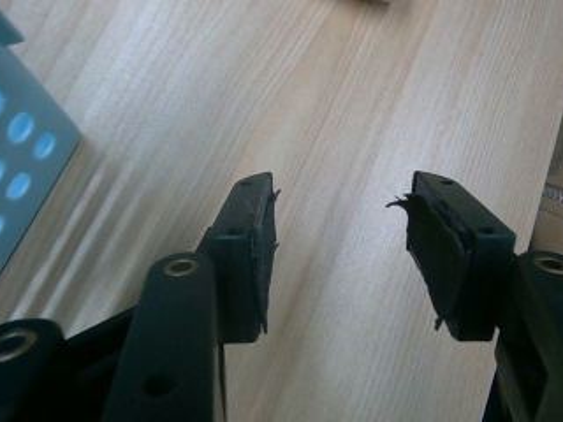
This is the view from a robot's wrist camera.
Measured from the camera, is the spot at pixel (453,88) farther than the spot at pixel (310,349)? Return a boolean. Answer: true
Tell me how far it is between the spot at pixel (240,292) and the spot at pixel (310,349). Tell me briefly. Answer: approx 3.2 inches
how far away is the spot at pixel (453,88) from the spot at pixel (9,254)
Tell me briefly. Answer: Best guess: 7.7 inches.
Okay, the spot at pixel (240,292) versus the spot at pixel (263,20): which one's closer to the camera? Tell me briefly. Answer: the spot at pixel (240,292)
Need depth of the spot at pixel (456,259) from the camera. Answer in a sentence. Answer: The camera is 3.1 inches from the spot at pixel (456,259).
